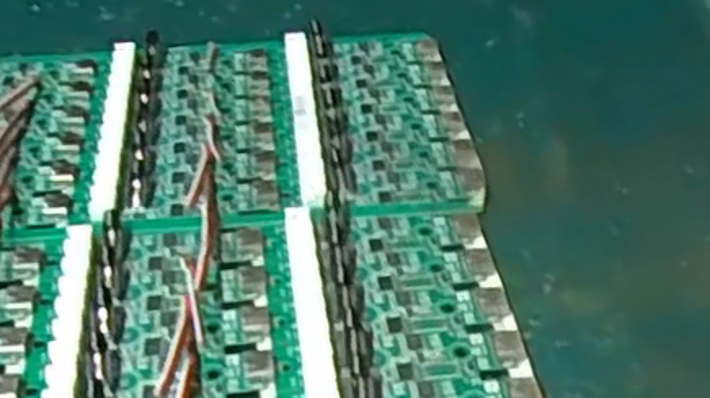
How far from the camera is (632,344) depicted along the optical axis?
0.262m

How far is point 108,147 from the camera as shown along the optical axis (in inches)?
12.41

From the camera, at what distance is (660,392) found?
24.9 centimetres

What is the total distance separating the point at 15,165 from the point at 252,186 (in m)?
0.078

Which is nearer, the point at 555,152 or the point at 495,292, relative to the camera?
the point at 495,292

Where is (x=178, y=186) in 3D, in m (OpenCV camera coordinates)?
(-0.055, -0.004, 0.308)

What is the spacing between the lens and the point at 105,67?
0.358 m

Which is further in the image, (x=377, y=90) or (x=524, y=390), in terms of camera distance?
(x=377, y=90)

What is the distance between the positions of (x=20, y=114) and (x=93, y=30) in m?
0.067

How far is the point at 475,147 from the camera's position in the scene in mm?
325

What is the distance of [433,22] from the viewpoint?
0.394 meters

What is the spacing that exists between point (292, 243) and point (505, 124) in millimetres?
97

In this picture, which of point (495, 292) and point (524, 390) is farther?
point (495, 292)

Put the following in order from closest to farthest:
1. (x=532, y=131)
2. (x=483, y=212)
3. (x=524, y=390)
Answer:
(x=524, y=390)
(x=483, y=212)
(x=532, y=131)

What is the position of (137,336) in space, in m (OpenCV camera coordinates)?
(-0.057, 0.036, 0.260)

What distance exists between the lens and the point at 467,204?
30.3 centimetres

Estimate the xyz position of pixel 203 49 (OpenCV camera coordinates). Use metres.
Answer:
(-0.057, -0.056, 0.369)

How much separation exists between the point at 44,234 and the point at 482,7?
0.202 m

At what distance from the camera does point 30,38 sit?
0.386 metres

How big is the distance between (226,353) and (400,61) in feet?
0.494

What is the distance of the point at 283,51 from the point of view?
1.205 feet

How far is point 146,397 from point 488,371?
0.283 ft

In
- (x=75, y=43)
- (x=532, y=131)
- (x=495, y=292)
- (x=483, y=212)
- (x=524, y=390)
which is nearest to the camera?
(x=524, y=390)
